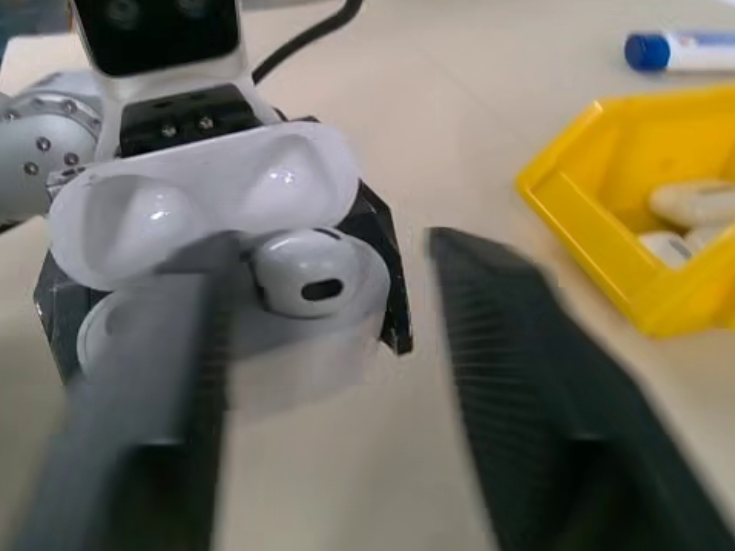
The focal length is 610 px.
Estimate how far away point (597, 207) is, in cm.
31.3
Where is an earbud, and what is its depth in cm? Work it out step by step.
Pixel: (307, 270)
Edge pixels: (255, 279), (360, 269)
Size in pixels = sqrt((360 - 255)^2 + (279 - 269)^2) = 105 px
Actual size: about 2.0 cm
Depth = focal length * actual size / size in pixels = 610 * 2.0 / 105 = 11.6 cm
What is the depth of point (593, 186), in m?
0.37
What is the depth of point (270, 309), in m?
0.11
